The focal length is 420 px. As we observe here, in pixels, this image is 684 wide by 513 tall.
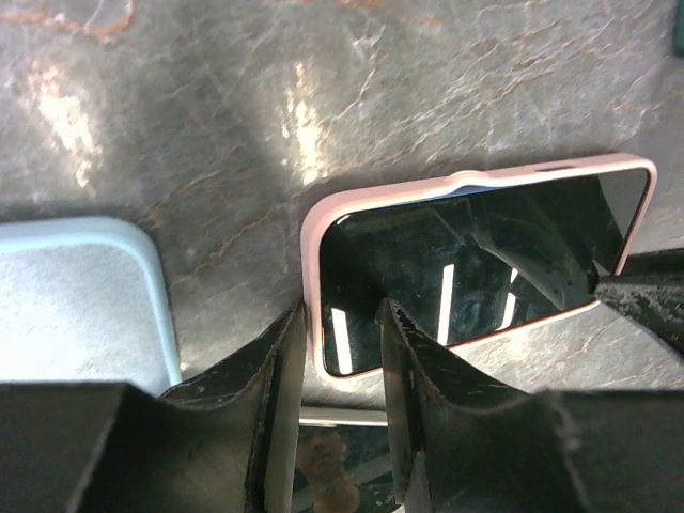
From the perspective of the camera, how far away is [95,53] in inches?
3.77

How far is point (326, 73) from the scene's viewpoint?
11.7 centimetres

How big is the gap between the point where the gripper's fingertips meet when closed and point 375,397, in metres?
0.063

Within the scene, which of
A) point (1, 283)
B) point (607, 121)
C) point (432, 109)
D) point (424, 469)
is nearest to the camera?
point (424, 469)

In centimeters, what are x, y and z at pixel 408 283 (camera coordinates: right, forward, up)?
(2.2, 15.1, -0.9)

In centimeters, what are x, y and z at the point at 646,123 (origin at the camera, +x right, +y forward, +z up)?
(12.4, 17.3, 5.6)

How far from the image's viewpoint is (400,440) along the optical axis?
94 millimetres

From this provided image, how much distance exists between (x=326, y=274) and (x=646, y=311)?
0.140m

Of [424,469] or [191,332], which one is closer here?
[424,469]

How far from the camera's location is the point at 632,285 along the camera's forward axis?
17.4 centimetres

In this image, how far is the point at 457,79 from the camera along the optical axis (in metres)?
0.132

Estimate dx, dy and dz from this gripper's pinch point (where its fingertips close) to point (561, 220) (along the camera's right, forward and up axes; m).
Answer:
(0.085, 0.014, 0.033)

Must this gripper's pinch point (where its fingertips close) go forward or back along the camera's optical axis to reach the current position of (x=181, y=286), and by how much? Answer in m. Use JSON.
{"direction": "back", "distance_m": 0.019}

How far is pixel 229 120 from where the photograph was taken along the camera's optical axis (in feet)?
0.371

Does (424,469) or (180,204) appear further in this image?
(180,204)

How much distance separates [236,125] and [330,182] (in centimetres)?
3.3

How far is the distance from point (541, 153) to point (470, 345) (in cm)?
8.4

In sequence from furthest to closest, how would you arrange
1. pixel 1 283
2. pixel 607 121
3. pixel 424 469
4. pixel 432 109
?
pixel 607 121
pixel 432 109
pixel 1 283
pixel 424 469

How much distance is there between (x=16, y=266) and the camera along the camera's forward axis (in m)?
0.110

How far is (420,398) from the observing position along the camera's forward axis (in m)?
0.073

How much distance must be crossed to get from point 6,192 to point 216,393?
0.079 metres

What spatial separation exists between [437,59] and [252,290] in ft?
0.307

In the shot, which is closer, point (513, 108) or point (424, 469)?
point (424, 469)

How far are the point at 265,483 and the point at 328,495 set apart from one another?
14.5 cm

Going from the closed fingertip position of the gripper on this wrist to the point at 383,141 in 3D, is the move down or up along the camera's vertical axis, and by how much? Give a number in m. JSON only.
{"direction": "up", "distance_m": 0.056}

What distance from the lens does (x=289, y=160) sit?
0.125m

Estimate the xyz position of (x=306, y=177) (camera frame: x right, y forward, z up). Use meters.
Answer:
(-0.013, 0.129, 0.025)
